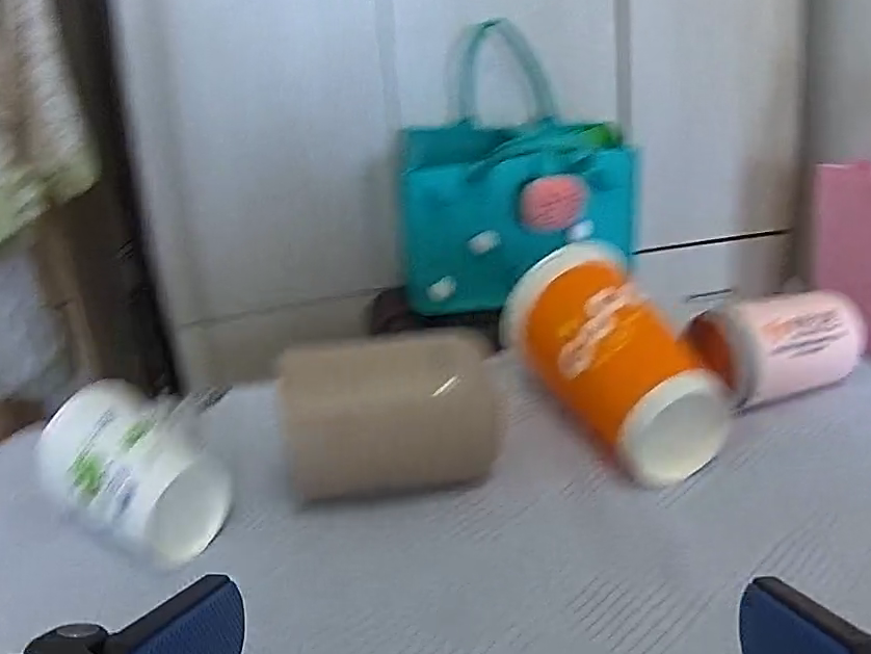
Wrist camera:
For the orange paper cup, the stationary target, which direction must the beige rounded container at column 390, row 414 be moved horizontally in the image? Right.
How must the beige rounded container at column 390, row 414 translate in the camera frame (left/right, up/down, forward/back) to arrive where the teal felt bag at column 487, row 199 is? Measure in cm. Right 4.8 centimeters, then up 24.4 centimeters, then forward 53.5 centimeters.
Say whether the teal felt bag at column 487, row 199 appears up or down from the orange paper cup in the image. Up.
